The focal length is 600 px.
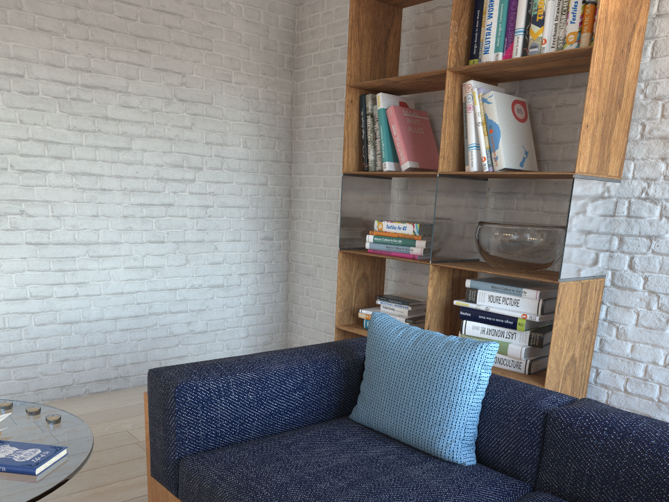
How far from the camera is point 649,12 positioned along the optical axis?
8.32ft

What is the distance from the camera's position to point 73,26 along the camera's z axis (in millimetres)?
3377

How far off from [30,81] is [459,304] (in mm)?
2407

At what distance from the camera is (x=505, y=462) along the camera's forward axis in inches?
71.0

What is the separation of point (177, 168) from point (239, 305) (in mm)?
963

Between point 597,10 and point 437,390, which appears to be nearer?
point 437,390

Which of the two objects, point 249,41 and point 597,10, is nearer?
point 597,10

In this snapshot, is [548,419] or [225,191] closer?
[548,419]

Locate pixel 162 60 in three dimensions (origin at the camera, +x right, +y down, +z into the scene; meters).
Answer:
(-0.97, -1.06, 3.69)

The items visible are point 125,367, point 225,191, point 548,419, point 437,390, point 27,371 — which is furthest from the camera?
point 225,191

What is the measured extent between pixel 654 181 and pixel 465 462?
1.45 metres

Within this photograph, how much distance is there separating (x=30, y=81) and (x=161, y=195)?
0.86m

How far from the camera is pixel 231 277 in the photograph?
4084mm

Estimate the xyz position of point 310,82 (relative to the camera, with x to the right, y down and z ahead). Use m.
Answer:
(-0.16, -1.06, 4.17)

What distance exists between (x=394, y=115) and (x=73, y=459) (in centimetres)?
218

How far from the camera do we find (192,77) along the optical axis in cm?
381

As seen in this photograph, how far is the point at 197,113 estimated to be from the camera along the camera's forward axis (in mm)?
3847

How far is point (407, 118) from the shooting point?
3.19m

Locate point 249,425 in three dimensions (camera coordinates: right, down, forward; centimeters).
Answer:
(-29, 58, 197)

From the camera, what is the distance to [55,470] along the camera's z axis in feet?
5.42

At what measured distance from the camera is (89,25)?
3.42 meters

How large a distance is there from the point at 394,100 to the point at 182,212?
1.46m

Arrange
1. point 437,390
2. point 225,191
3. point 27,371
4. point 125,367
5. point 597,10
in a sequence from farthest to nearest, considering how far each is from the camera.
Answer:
point 225,191, point 125,367, point 27,371, point 597,10, point 437,390
